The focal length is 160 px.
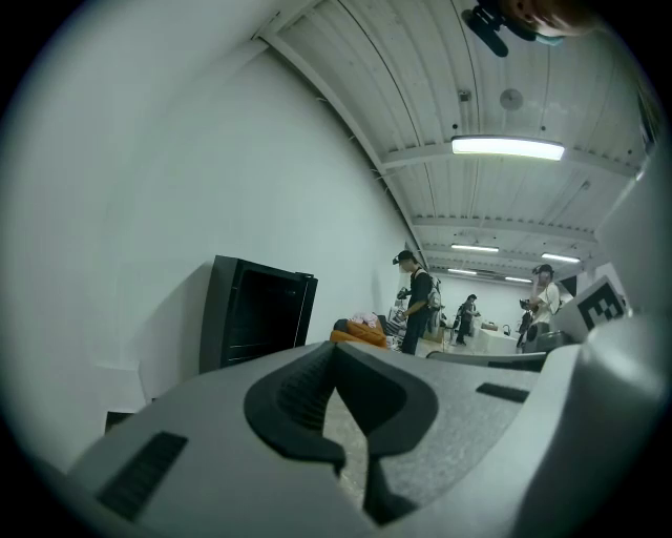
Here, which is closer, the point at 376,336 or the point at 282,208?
the point at 282,208

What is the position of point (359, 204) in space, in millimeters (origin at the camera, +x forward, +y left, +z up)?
(1818, -270, 758)

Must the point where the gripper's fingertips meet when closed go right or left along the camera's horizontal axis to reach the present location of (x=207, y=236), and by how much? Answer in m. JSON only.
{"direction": "left", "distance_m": 0.703}

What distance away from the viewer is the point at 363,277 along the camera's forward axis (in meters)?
2.083

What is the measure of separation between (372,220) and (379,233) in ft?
0.995

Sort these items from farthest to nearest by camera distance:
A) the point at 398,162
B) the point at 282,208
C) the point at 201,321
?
the point at 398,162
the point at 282,208
the point at 201,321

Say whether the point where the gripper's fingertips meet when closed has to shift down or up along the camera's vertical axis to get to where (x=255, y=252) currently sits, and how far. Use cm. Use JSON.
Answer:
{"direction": "up", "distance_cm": 14.7}

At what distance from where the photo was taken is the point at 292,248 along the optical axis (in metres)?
1.169

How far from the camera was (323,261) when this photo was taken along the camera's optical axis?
4.770 feet

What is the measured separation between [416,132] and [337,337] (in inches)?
95.85

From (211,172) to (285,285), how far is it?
754 mm

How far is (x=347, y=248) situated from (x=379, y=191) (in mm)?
1174

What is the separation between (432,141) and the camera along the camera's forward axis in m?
1.389

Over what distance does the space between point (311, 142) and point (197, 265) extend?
4.172ft

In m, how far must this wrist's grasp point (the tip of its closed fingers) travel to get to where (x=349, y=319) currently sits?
1.809

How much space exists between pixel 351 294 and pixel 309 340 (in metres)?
0.743

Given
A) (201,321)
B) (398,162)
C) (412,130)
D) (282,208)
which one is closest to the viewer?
(201,321)

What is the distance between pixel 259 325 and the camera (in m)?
0.897

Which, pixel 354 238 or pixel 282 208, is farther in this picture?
pixel 354 238

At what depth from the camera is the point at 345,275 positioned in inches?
69.14

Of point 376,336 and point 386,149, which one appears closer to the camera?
point 376,336

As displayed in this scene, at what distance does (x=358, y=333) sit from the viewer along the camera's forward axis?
5.127ft

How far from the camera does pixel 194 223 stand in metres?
0.642

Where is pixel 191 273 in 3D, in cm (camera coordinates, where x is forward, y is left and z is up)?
(65.6, 75.8, -3.3)

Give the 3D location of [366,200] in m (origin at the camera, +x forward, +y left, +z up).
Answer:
(1.943, -0.386, 0.872)

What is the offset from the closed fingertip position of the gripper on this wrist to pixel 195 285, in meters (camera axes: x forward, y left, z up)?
(0.567, 0.758, -0.042)

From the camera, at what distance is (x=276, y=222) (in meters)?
1.036
